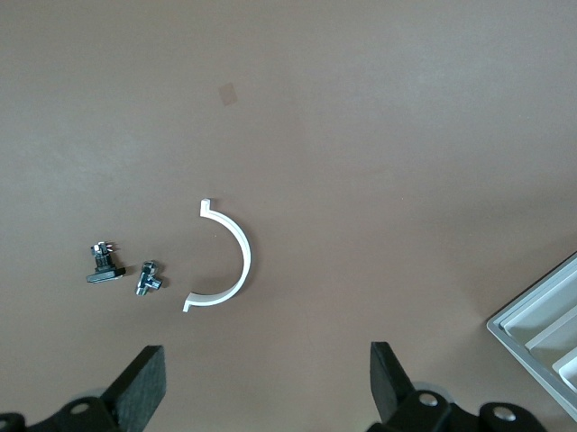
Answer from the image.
distance from camera to the point at (188, 237)? Answer in a sentence.
From the viewpoint of this photo, the point at (188, 237) is 579 millimeters away.
quick check: the point at (24, 407) or the point at (21, 95) closer to cam? Answer in a sentence.
Weighing the point at (24, 407) against the point at (21, 95) for camera distance, the nearer is the point at (21, 95).
i need the depth for the point at (39, 26)
Answer in a sentence.
The range from the camera to the point at (39, 26) is 524 millimeters.
Which is farther out, the point at (125, 27) or the point at (31, 361)? Answer in a sentence.
Comparing the point at (31, 361) and the point at (125, 27), the more distant object is the point at (31, 361).
What's the depth to the point at (550, 253)? Answer in a sentence.
Seen from the camera, the point at (550, 253) lies at a depth of 552 millimeters.
Based on this photo, what's the distance between the point at (21, 95) and the point at (39, 26)? Answer in a sentence.
In the real scene, the point at (21, 95) and the point at (39, 26) are separated by 109 millimeters, point to point.
Can you measure the point at (550, 253) to the point at (24, 407)? Answer in a sentence.
The straight-line distance between the point at (550, 253) and the point at (24, 407) is 974 millimeters.
